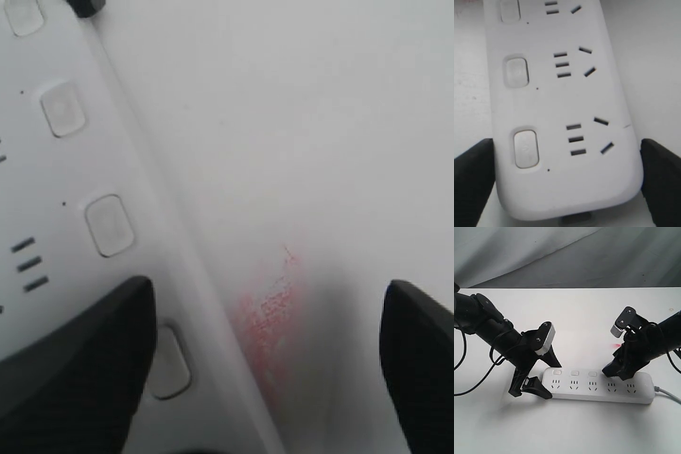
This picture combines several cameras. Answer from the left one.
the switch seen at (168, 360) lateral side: left
